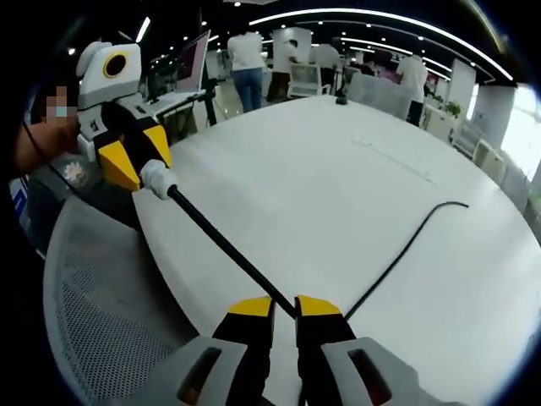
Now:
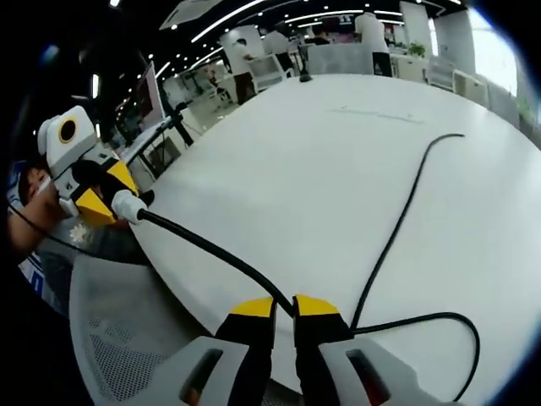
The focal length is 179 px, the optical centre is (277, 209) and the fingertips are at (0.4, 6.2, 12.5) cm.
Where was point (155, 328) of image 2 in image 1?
[123, 289]
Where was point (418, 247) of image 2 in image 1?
[401, 293]
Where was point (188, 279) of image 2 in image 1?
[178, 258]
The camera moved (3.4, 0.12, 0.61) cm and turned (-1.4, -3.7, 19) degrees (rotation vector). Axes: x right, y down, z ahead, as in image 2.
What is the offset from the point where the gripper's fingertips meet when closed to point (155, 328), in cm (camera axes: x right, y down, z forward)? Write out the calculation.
In image 1: (123, 289)
Lens distortion: too large to triangulate
Depth by eye ≈ 16.7 cm
Right of the camera ≈ -17.5 cm
Down from the camera ≈ 16.9 cm
From the fingertips = (right, down, depth) − fingertips = (-17.5, 16.9, 16.7) − (0.4, 6.2, 12.5) = (-17.9, 10.7, 4.2) cm
Between the fingers? no
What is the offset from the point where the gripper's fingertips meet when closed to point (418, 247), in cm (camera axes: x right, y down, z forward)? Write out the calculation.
In image 1: (401, 293)
Lens distortion: too large to triangulate
Depth by eye ≈ 17.0 cm
Right of the camera ≈ 17.7 cm
Down from the camera ≈ 4.7 cm
From the fingertips = (right, down, depth) − fingertips = (17.7, 4.7, 17.0) − (0.4, 6.2, 12.5) = (17.3, -1.5, 4.5) cm
Between the fingers? no
